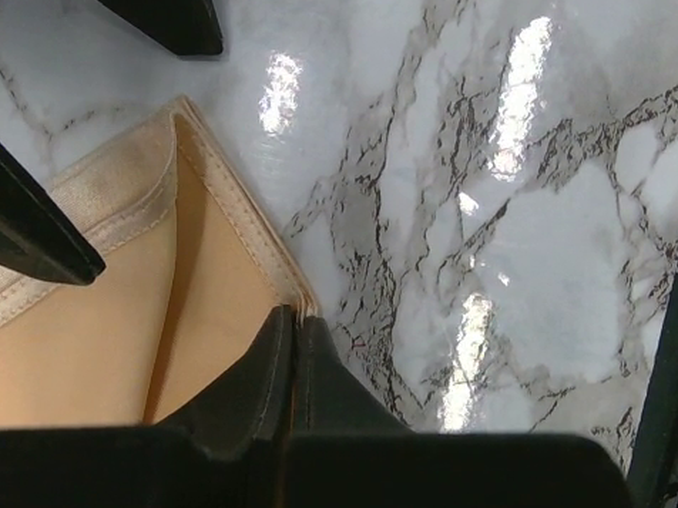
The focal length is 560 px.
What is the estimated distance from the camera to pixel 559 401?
6.03 inches

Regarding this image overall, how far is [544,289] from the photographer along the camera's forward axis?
0.494ft

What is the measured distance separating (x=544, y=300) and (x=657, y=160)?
47mm

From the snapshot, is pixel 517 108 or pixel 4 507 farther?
pixel 517 108

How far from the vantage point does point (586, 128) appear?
0.481ft

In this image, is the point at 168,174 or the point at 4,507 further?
the point at 168,174

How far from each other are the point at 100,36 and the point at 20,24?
0.022 metres

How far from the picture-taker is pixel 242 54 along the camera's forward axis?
0.148 m

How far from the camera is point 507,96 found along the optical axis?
0.146m

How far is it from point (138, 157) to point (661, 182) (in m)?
0.139

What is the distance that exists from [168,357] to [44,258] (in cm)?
7.2

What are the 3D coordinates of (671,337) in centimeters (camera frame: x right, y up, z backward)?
(9.0, -2.3, -15.2)

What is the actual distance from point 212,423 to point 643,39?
0.141m

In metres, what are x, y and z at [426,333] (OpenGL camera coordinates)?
(0.024, -0.022, -0.153)

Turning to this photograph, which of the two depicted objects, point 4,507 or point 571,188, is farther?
point 571,188

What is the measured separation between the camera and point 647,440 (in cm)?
15.4

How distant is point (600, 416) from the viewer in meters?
0.153

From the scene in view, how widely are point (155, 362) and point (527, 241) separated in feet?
0.356

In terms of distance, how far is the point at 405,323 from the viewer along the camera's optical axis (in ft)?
0.500

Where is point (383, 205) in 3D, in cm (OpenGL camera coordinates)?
(1.2, 1.3, -15.0)

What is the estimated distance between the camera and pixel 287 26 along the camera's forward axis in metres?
0.147
